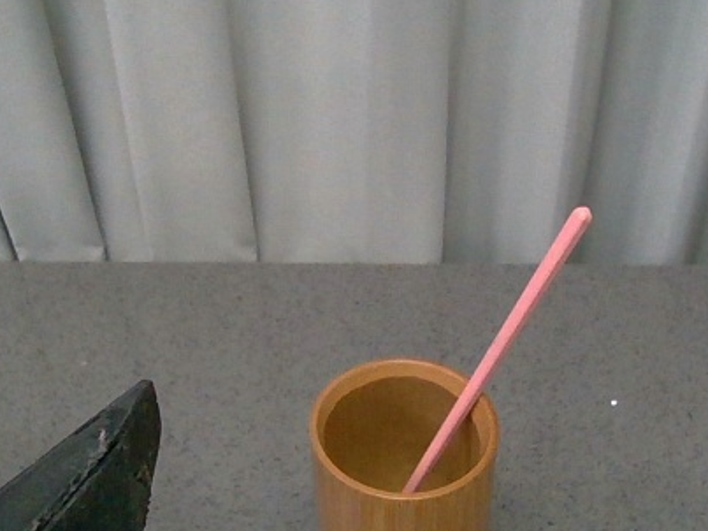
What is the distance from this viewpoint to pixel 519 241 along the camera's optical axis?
63.9 cm

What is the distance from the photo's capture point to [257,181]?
2.035 feet

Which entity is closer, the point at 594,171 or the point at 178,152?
the point at 178,152

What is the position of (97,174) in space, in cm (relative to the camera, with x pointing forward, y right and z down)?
(61.6, -22.5, -8.0)

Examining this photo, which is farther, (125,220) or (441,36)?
(125,220)

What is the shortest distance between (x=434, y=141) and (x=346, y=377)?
309 millimetres

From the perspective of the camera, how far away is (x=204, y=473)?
1.444ft

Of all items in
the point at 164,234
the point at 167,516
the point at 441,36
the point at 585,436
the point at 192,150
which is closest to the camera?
the point at 167,516

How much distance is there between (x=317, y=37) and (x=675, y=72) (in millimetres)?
294

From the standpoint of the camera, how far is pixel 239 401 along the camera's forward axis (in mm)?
492

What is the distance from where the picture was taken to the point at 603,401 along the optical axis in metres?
0.482

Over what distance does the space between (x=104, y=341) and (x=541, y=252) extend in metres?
0.379

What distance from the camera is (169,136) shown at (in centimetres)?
56.4

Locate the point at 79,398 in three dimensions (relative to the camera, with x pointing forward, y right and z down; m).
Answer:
(0.499, -0.192, 0.093)

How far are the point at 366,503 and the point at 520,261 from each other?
41.2 centimetres

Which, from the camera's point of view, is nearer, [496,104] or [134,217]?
[496,104]

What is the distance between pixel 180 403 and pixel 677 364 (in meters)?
0.361

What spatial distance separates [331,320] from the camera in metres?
0.564

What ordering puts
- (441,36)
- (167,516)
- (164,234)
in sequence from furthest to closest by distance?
(164,234) → (441,36) → (167,516)

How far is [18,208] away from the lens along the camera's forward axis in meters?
0.610

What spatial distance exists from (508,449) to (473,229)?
0.839ft

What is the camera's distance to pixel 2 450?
1.514 ft

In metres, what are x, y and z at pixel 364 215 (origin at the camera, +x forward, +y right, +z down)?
(0.605, 0.009, -0.044)
